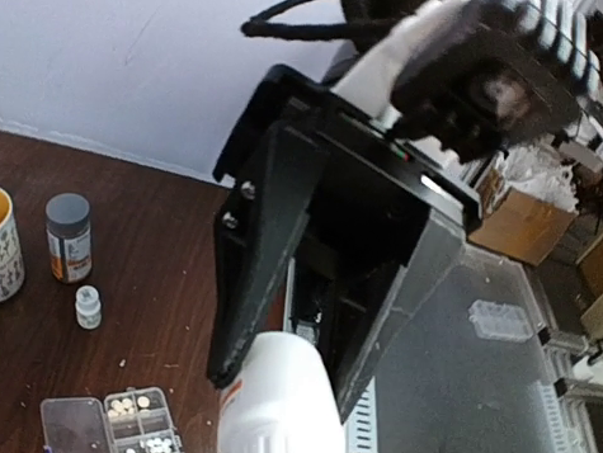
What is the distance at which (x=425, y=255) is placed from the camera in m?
0.14

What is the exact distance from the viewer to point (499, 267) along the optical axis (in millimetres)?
831

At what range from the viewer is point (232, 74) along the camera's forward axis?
0.66m

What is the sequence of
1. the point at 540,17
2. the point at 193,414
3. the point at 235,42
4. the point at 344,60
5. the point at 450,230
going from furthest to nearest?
1. the point at 235,42
2. the point at 193,414
3. the point at 344,60
4. the point at 450,230
5. the point at 540,17

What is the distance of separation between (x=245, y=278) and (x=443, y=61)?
7.9 centimetres

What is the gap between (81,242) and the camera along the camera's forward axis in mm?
449

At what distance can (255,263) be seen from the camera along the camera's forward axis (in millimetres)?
121

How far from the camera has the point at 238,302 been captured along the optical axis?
0.395 ft

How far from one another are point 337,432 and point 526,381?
0.68 meters

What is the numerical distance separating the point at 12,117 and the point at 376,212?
0.84 m

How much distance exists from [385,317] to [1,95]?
2.827 ft

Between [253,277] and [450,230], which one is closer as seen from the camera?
[253,277]

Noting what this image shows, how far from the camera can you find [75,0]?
567 mm

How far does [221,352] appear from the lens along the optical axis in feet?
0.39

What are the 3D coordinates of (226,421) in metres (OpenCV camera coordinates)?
(-0.018, 0.048, 0.096)

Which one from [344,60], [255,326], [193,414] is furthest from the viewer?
[193,414]

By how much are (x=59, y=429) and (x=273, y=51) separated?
59.3 centimetres

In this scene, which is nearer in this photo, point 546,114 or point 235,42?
point 546,114

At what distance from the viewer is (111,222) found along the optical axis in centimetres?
57.9

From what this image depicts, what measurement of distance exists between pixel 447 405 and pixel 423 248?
49.3 centimetres

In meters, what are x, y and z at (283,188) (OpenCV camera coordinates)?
(-0.005, -0.011, 0.127)

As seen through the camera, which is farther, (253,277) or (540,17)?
(253,277)

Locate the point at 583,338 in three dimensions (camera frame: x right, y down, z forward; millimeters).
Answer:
(582, 217, 728)
